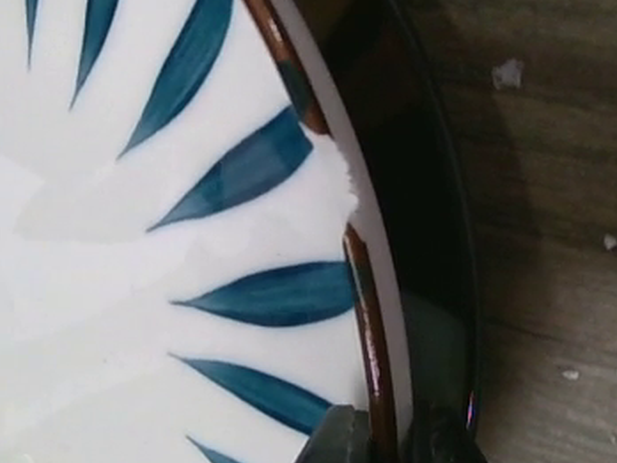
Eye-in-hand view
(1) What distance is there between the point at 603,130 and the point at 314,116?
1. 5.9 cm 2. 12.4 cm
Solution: 1
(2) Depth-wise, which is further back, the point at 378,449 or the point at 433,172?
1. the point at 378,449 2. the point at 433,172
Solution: 2
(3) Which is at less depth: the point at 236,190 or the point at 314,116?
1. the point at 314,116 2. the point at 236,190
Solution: 1
